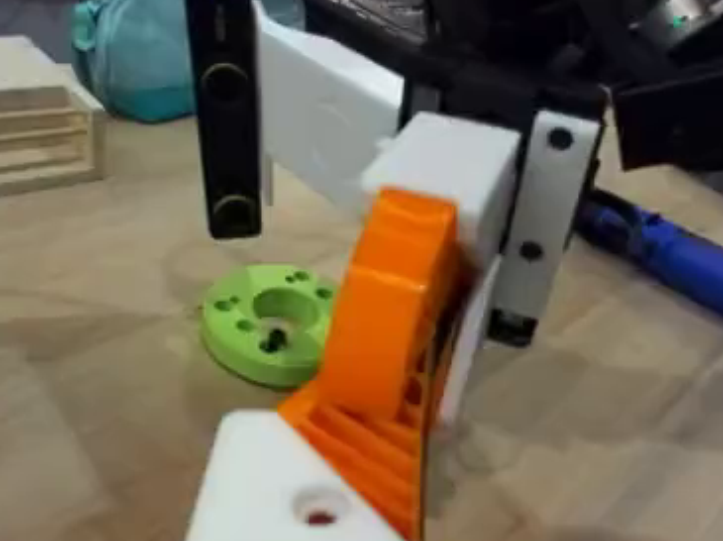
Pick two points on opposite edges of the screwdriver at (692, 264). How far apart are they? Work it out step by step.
Real size ≈ 4.6 cm
Edge pixels: (678, 292), (706, 240)
Size in pixels = √((706 − 678)² + (292 − 240)²) = 59 px
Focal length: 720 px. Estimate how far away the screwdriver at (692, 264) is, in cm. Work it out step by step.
Distance = focal length × real size / size in pixels = 720 × 4.6 / 59 = 56.1 cm
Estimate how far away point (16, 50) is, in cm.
48.1
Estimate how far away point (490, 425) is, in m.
0.41
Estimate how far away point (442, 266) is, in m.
0.17
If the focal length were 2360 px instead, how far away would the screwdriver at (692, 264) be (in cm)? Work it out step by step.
Distance = focal length × real size / size in pixels = 2360 × 4.6 / 59 = 184.0 cm
